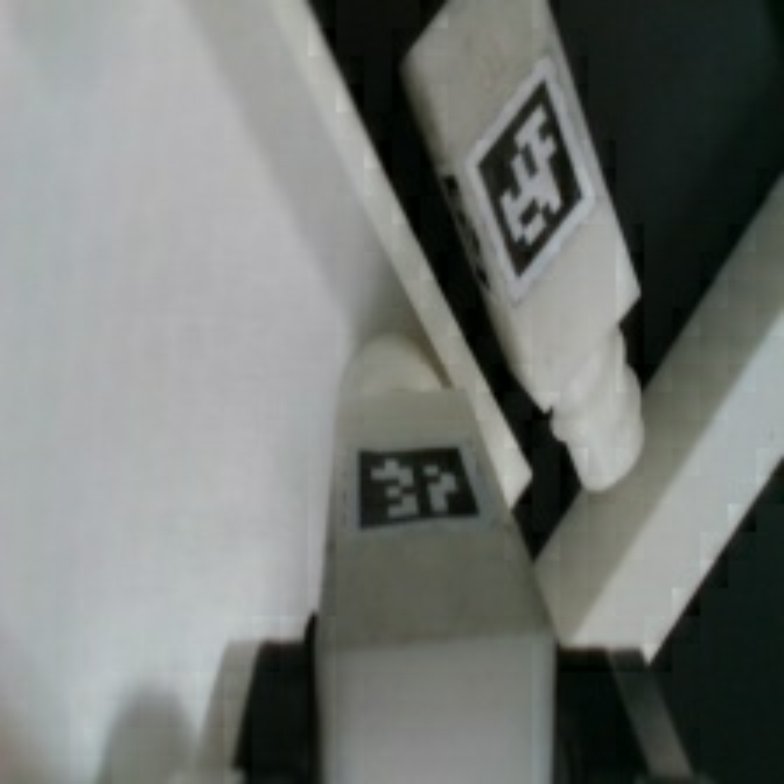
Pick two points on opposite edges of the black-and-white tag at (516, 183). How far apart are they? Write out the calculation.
Physical size ≈ 2.6 cm
Edges: (478, 196), (581, 163)
Size in pixels = √((581 − 478)² + (196 − 163)²) = 108 px
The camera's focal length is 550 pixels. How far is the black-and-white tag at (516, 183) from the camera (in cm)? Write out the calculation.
Distance from the camera = focal length × physical size ÷ size in pixels = 550 × 2.6 ÷ 108 = 13.2 cm
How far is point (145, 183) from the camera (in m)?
0.15
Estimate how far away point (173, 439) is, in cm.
16.2
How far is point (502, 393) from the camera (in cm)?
17.7
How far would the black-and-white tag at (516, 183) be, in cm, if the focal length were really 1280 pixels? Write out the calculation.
Distance from the camera = focal length × physical size ÷ size in pixels = 1280 × 2.6 ÷ 108 = 30.8 cm
